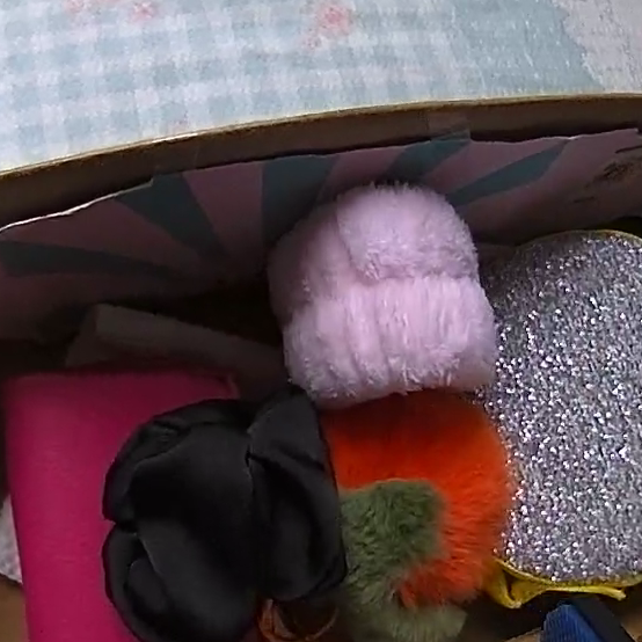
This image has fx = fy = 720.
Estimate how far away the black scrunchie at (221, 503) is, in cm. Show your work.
Actual size: about 5.5 cm
Opposite edges: (103, 550), (339, 508)
Size in the image = sqrt((339 - 103)^2 + (550 - 508)^2) = 240 px
Distance = focal length * actual size / size in the image = 720 * 5.5 / 240 = 16.5 cm
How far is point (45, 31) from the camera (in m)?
0.250
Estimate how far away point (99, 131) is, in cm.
24.7
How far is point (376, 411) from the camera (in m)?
0.182
